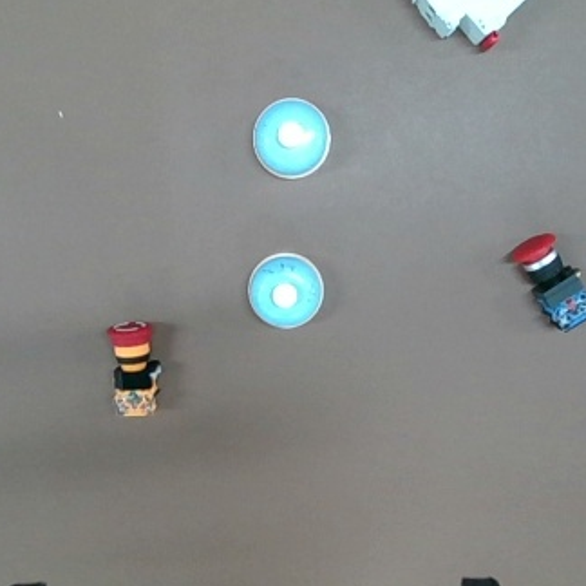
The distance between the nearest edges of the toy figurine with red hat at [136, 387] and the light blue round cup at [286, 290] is 8.6 cm.
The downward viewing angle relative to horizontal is 83°.
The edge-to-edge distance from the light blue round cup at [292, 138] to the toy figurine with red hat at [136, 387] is 16.2 cm.
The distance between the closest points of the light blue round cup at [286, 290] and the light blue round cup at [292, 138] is 6.2 cm.
